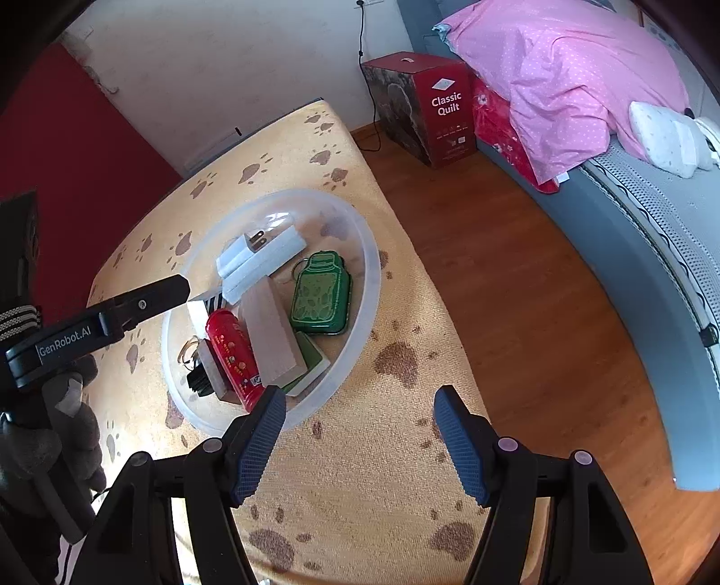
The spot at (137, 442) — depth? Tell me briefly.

Roughly 0.238 metres from the viewpoint.

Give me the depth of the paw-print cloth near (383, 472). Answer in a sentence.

That's 0.161 metres.

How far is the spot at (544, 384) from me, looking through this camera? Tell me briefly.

0.714 metres, roughly.

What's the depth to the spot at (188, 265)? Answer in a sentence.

Its depth is about 0.255 metres.

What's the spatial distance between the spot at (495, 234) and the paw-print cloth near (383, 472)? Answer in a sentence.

It's about 1.029 metres.

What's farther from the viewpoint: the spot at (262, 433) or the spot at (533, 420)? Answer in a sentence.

The spot at (533, 420) is the more distant one.

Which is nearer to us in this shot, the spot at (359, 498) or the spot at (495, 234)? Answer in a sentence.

The nearer one is the spot at (359, 498).

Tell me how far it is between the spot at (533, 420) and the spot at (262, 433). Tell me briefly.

About 0.864 metres.

